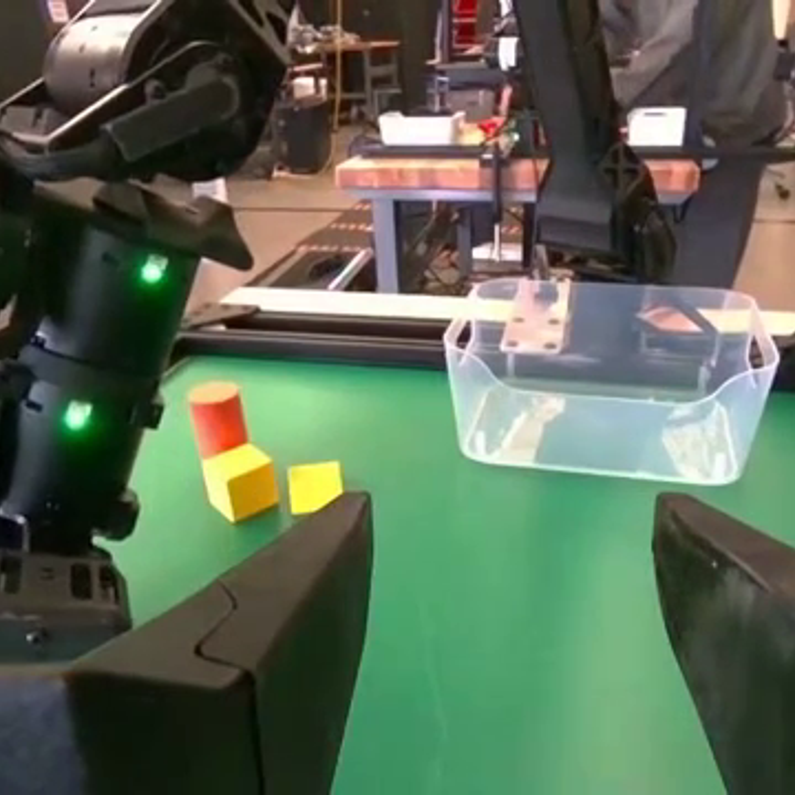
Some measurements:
the red cylinder located at (219, 416) sideways distance from gripper: left by 14.7cm
depth at the red cylinder located at (219, 416): 41.3cm
